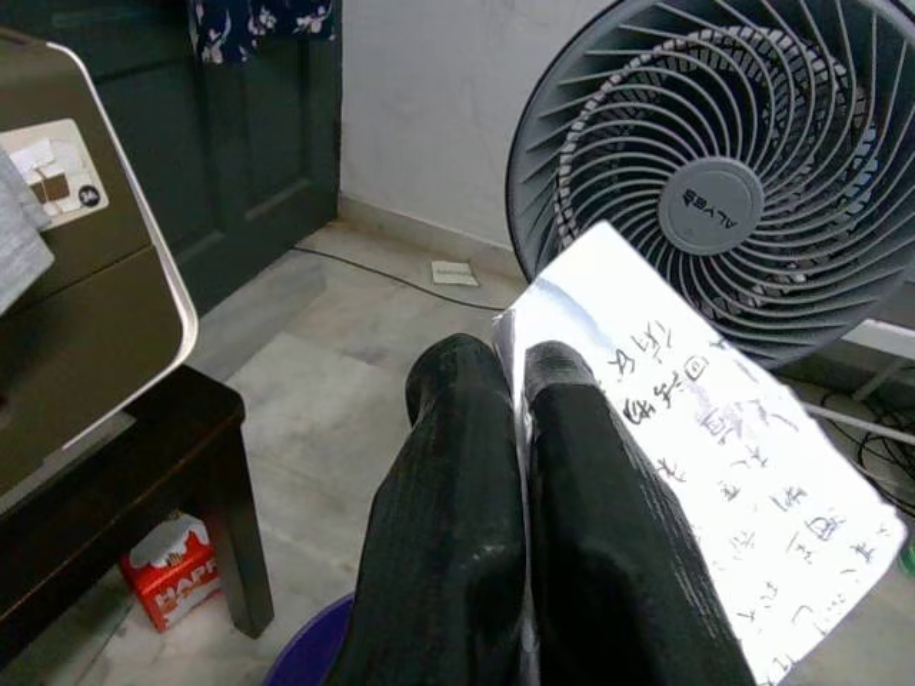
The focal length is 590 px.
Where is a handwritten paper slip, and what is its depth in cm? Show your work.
Location: (701, 486)
Edge pixels: (541, 276), (844, 614)
Size in the image = sqrt((844 - 541)**2 + (614 - 276)**2) = 454 px
Actual size ~ 7.8 cm
Depth = focal length * actual size / size in the image = 590 * 7.8 / 454 = 10.1 cm
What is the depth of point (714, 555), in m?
0.101
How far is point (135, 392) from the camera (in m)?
0.386
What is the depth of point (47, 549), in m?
0.393
